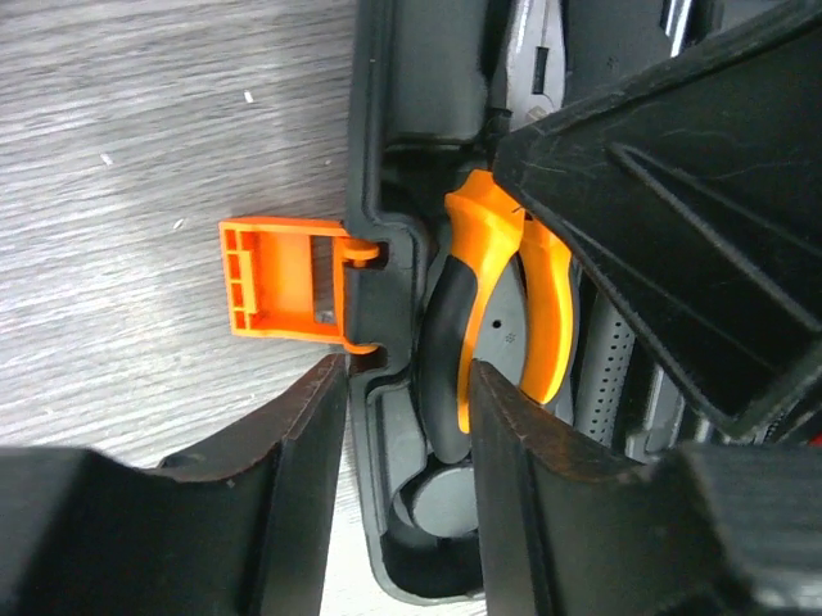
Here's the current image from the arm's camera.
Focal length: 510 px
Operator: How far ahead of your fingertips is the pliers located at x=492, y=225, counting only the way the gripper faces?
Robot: 1.9 cm in the pointing direction.
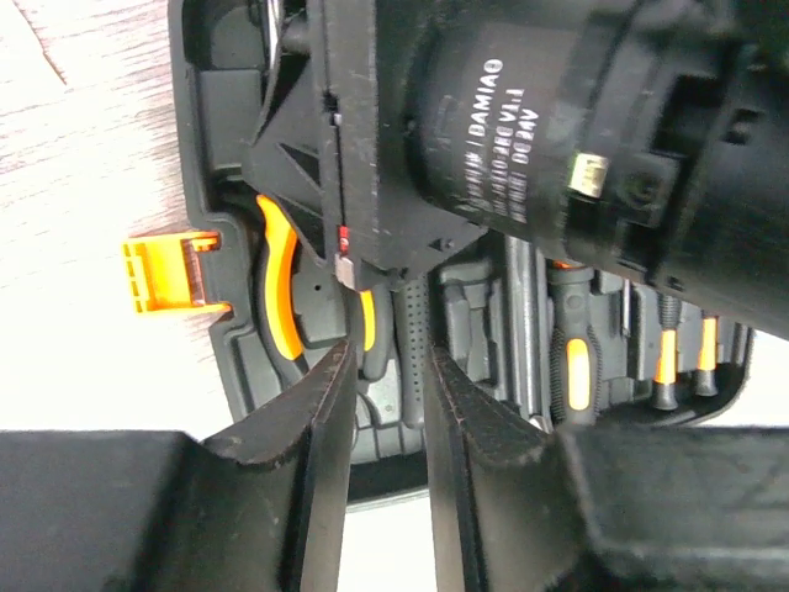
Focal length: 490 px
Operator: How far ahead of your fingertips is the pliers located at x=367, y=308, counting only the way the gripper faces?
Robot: 6.1 cm in the pointing direction.
